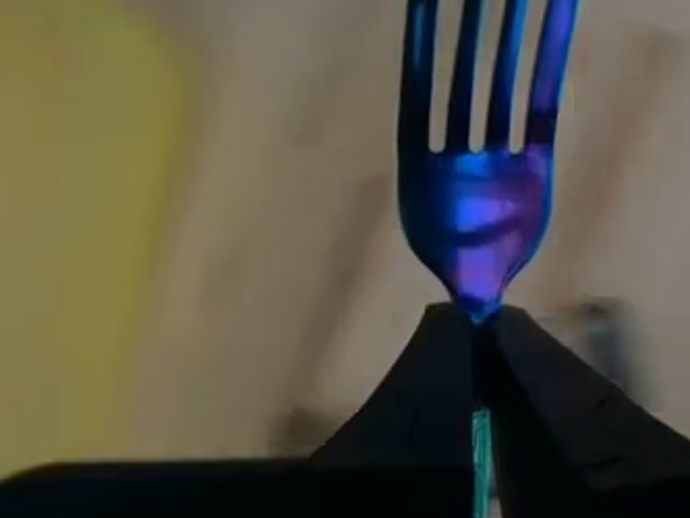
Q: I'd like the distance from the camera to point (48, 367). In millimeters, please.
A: About 257 mm
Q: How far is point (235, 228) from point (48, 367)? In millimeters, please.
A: About 88 mm
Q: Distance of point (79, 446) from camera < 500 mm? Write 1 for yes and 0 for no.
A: 1
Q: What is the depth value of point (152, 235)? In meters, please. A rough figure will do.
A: About 0.24 m
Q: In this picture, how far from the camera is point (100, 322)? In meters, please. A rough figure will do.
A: About 0.25 m
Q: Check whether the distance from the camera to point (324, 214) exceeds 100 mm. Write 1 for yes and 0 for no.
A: 1
